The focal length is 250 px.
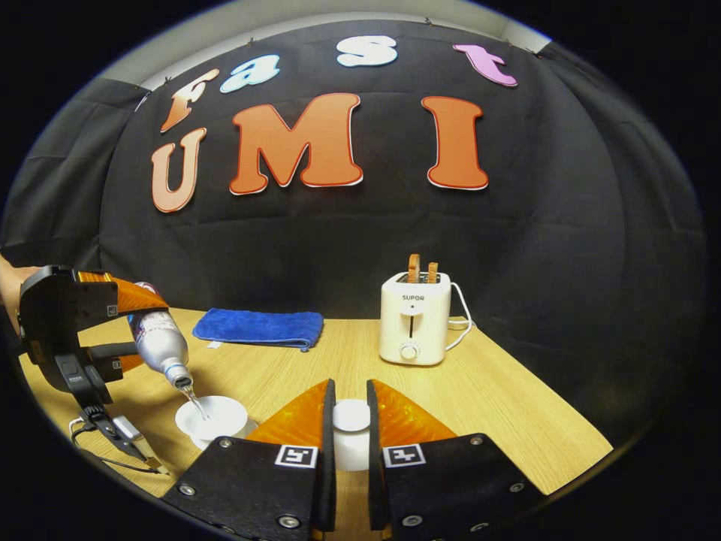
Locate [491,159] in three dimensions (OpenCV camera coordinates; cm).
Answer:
(34.0, -32.3, 48.9)

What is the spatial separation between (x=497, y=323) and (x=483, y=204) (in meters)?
0.374

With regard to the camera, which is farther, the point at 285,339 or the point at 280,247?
the point at 280,247

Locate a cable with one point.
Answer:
(77,432)

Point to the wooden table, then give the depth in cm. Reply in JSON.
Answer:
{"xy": [503, 406], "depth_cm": 25.2}

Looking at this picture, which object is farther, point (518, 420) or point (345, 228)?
point (345, 228)

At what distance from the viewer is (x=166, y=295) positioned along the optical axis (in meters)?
0.679

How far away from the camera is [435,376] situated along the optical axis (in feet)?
1.212

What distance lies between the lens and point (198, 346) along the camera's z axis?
17.99 inches

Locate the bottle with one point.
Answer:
(160,338)

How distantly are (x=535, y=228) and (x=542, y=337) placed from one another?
0.375m

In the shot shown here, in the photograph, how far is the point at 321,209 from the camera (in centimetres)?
58.2

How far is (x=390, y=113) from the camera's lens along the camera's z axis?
49.1 centimetres

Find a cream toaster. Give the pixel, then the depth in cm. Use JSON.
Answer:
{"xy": [414, 319], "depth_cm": 39.6}

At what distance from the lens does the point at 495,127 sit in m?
0.458

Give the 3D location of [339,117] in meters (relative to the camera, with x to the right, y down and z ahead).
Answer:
(-0.047, -0.454, 0.507)

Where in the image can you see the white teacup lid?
(351,415)

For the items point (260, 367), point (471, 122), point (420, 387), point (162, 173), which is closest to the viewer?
point (420, 387)

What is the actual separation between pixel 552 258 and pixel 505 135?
0.406m

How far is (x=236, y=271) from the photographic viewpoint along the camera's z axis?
644 millimetres

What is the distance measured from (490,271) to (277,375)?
22.64 inches

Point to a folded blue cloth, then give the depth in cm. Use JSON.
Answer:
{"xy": [260, 328], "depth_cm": 55.1}

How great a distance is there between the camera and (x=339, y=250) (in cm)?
60.7
